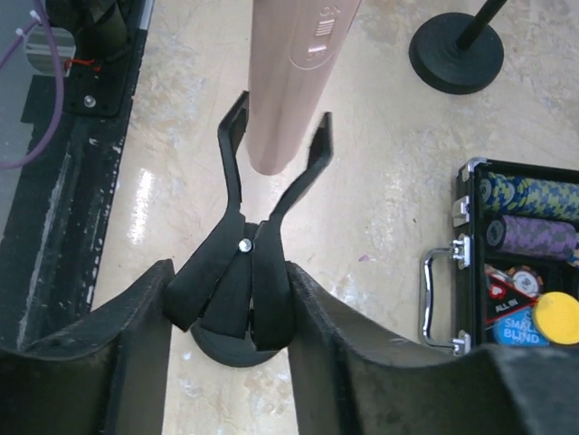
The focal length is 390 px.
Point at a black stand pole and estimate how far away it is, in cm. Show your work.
Position in the image: (456, 45)
Opposite edges: (410, 47), (502, 47)
Size in pixels = 502 - 410 = 92 px
True size ≈ 10.9 cm
Distance = focal length * true size / size in pixels = 390 * 10.9 / 92 = 46.2 cm
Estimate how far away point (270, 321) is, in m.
0.12
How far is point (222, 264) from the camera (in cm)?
11.9
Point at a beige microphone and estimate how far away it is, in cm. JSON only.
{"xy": [298, 26], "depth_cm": 11.7}
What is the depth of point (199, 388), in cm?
39.0
